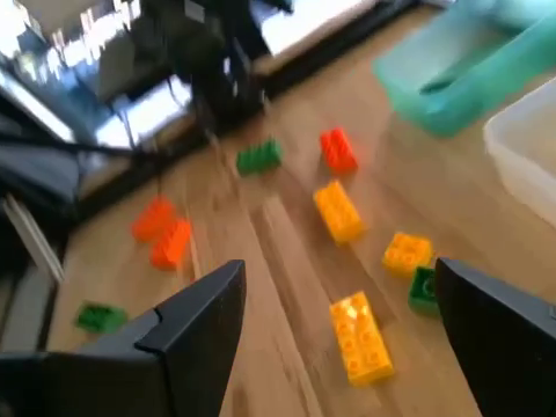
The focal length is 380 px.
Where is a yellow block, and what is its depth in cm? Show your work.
Location: (366, 360)
Endpoints: (343, 299), (374, 381)
Apparent span = √((374 − 343)² + (381 − 299)²) = 88 px
Actual span ≈ 6.8 cm
Depth = focal length × actual span ÷ apparent span = 380 × 6.8 ÷ 88 = 29.4 cm
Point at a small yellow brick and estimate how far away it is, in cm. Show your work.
Location: (408, 254)
Endpoints: (389, 244), (427, 263)
Apparent span = √((427 − 389)² + (263 − 244)²) = 42 px
Actual span ≈ 3.6 cm
Depth = focal length × actual span ÷ apparent span = 380 × 3.6 ÷ 42 = 32.6 cm
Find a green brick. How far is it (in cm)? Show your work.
Location: (258, 158)
Endpoints: (237, 165), (280, 150)
Apparent span = √((280 − 237)² + (165 − 150)²) = 46 px
Actual span ≈ 6.6 cm
Depth = focal length × actual span ÷ apparent span = 380 × 6.6 ÷ 46 = 54.5 cm
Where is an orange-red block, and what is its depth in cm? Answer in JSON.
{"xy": [341, 160], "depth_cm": 44.3}
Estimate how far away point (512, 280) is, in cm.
28.9
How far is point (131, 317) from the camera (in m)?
0.449
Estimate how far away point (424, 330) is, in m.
0.294
